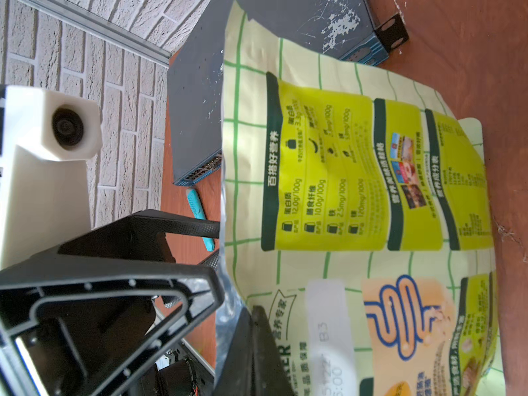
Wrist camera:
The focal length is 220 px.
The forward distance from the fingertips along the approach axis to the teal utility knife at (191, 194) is 395 mm.
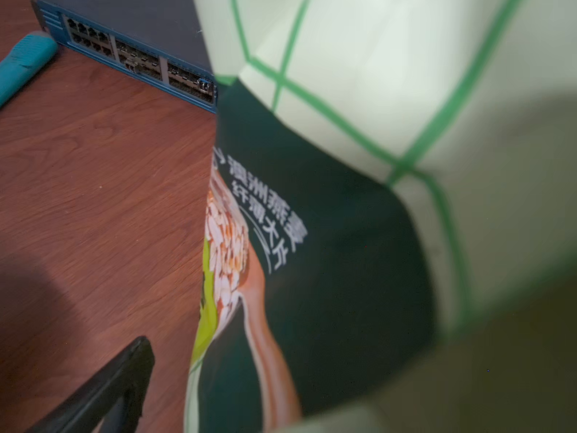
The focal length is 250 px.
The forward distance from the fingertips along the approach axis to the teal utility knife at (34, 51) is 257 mm.
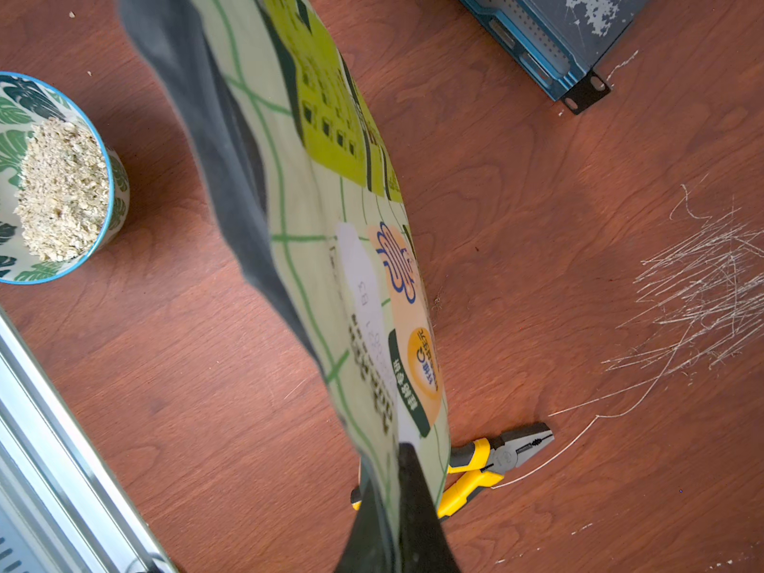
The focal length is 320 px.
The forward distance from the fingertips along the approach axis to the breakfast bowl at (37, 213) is 150 mm.
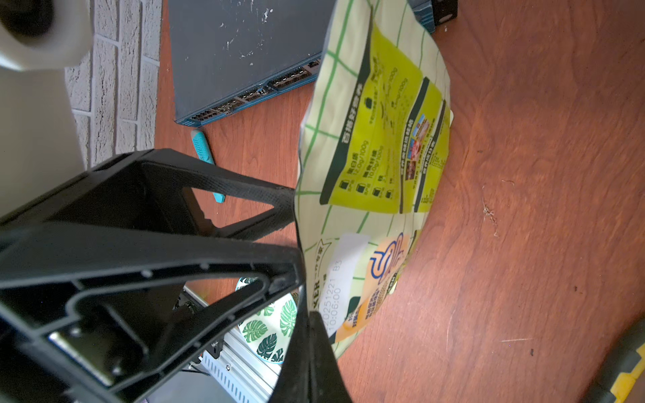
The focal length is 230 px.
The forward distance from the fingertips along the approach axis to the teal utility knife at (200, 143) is 386 mm.
